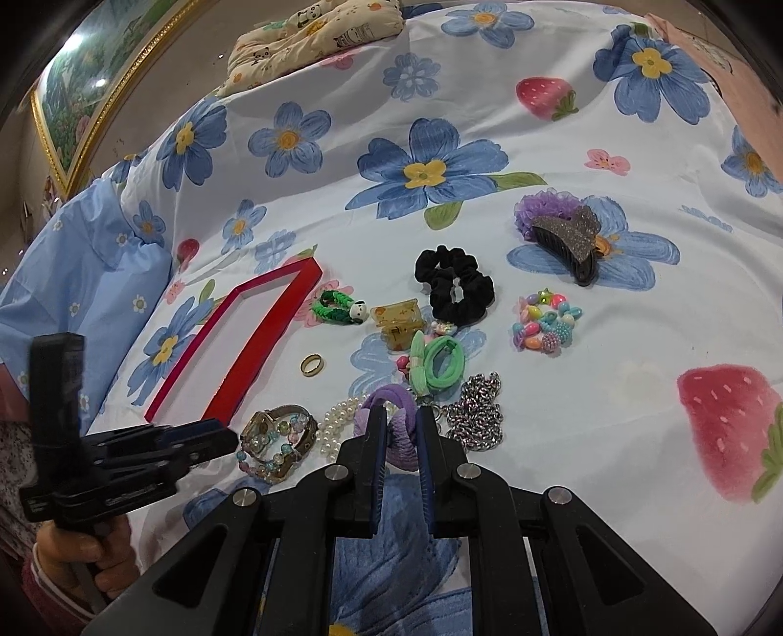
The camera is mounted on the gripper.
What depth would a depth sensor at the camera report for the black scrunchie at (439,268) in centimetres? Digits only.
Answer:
27.6
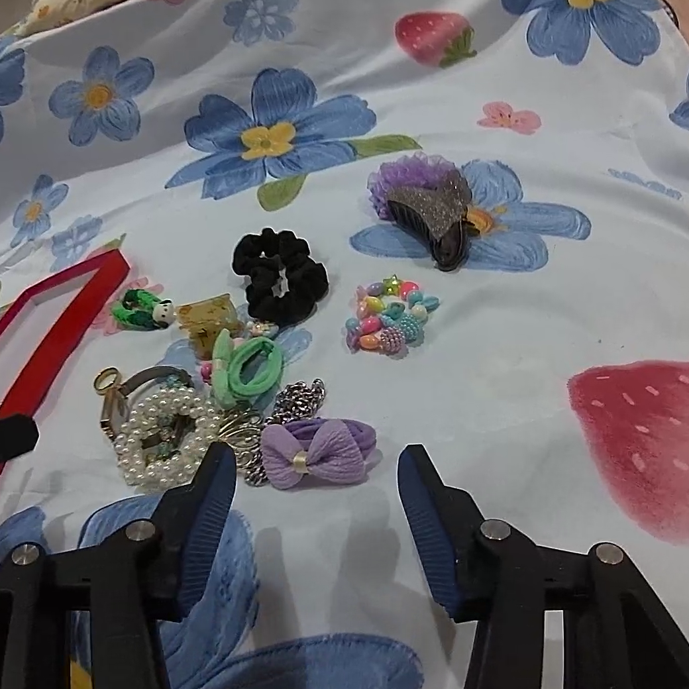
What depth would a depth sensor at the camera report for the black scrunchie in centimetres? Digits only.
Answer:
29.4
